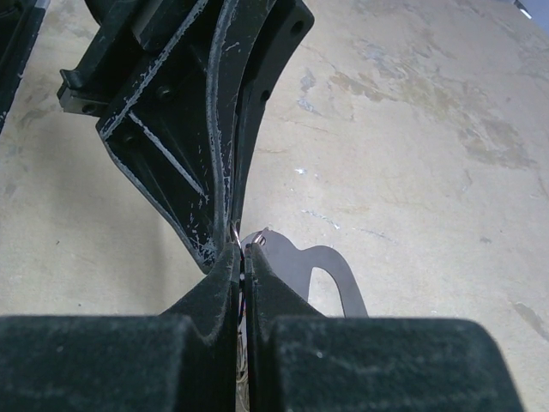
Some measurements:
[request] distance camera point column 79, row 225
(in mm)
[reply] Maybe 226 mm.
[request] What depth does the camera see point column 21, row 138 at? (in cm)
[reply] Estimated at 25.4 cm.
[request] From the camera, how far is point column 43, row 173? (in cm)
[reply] Depth: 24.1 cm.
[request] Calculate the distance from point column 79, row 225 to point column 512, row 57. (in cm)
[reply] The distance is about 58.2 cm.
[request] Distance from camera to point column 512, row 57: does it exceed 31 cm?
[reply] yes
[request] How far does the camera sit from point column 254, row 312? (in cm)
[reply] 8.0 cm.
